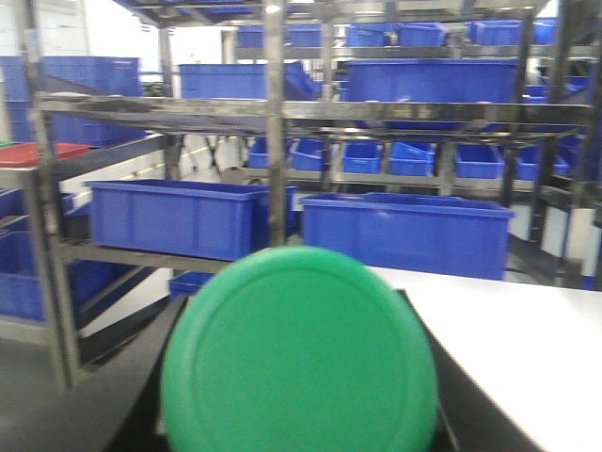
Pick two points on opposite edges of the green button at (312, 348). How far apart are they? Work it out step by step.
Physical span ≈ 4.3 cm
Edge pixels: (166, 348), (430, 348)
Span in pixels = 430 − 166 = 264 px
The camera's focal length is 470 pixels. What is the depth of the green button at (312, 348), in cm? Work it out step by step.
Depth = focal length × physical span ÷ span in pixels = 470 × 4.3 ÷ 264 = 7.7 cm
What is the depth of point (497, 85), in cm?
129.0
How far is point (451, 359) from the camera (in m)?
0.090
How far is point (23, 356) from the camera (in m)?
1.939
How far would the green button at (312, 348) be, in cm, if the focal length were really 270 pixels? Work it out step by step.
Depth = focal length × physical span ÷ span in pixels = 270 × 4.3 ÷ 264 = 4.4 cm
